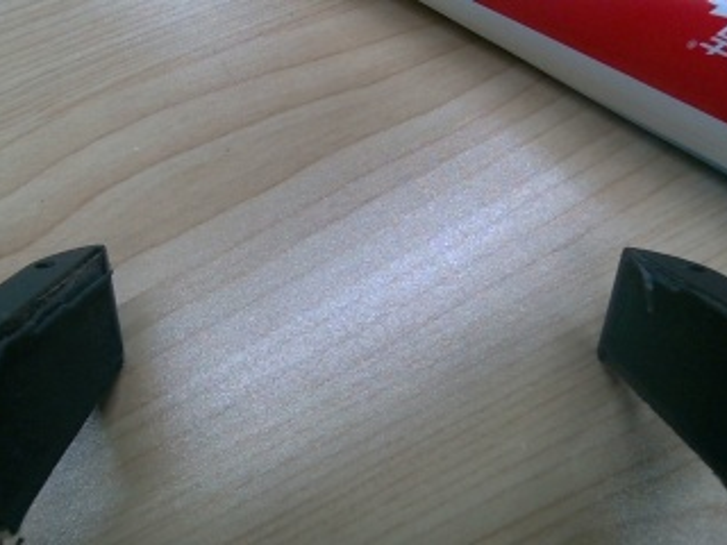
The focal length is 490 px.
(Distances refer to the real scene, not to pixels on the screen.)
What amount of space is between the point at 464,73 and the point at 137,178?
3.35 inches

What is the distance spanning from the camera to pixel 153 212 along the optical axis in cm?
10.6

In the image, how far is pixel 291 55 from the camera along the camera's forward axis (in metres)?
0.126

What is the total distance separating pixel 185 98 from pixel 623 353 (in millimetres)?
109

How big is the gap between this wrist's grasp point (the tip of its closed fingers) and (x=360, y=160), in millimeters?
29

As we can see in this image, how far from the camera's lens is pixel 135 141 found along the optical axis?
112 mm

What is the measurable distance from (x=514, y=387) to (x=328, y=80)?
8.5 centimetres

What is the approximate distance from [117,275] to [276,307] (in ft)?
0.113

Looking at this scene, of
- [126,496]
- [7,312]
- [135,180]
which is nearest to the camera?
[7,312]

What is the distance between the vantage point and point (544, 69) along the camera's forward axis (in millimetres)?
125

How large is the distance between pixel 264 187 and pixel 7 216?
0.057m

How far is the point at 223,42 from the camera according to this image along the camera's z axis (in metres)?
0.126

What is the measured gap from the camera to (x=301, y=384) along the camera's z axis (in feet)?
0.313

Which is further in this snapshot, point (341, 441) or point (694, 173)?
point (694, 173)

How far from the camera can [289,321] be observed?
0.328ft

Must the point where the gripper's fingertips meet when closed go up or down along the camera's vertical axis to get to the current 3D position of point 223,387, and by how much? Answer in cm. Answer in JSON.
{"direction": "down", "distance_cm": 2.0}

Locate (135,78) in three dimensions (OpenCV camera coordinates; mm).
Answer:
(-57, -49, 119)

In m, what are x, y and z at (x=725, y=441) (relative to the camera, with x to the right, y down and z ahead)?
(0.047, 0.022, 0.067)

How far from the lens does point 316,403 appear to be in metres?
0.094

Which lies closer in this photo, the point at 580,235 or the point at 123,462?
the point at 123,462

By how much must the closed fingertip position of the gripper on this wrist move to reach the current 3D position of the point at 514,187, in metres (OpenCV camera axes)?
(0.033, -0.022, 0.005)

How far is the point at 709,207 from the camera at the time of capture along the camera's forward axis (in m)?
0.120

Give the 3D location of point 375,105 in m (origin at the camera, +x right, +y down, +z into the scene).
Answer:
(0.003, -0.041, 0.122)

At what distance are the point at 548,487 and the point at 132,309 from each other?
0.286ft

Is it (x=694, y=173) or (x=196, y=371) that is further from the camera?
(x=694, y=173)

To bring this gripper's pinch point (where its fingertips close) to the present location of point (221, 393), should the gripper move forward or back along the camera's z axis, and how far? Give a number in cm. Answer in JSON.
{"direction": "back", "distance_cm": 1.9}

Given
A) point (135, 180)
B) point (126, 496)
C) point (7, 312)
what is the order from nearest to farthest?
point (7, 312) < point (126, 496) < point (135, 180)
